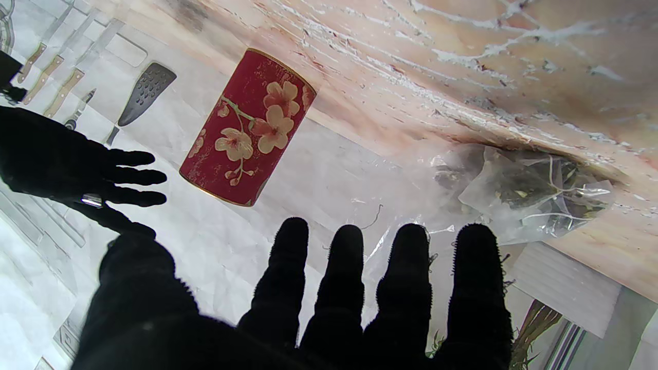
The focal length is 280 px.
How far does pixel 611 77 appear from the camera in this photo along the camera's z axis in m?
0.107

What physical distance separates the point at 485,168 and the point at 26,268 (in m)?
0.913

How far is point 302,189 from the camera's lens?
0.549 meters

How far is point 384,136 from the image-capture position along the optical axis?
0.388 m

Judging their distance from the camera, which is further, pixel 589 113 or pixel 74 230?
pixel 74 230

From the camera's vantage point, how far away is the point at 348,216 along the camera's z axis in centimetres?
52.9

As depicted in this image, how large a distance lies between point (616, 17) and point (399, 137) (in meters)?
0.271

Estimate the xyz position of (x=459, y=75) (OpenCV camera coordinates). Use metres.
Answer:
(0.075, -0.067, 0.160)

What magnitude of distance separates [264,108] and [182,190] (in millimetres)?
378

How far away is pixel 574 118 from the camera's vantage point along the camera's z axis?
5.57 inches

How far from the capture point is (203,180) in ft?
0.993

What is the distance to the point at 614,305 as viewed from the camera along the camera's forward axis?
1.478 ft

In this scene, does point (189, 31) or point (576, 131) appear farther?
point (189, 31)

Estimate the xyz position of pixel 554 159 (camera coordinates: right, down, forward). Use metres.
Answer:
(0.147, -0.021, 0.181)

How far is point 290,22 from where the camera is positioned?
0.704 ft

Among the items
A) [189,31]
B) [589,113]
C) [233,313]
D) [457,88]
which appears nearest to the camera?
[589,113]

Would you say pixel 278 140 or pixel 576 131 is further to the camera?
pixel 278 140

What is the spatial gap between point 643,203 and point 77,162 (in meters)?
0.508

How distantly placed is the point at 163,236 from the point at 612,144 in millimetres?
662

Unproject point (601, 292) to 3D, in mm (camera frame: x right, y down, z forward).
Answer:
(452, 166, 457)

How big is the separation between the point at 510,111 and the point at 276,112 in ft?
0.729

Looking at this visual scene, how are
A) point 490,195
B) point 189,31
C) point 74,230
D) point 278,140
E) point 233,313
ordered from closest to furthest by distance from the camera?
1. point 490,195
2. point 278,140
3. point 189,31
4. point 233,313
5. point 74,230

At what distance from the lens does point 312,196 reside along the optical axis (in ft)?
1.785
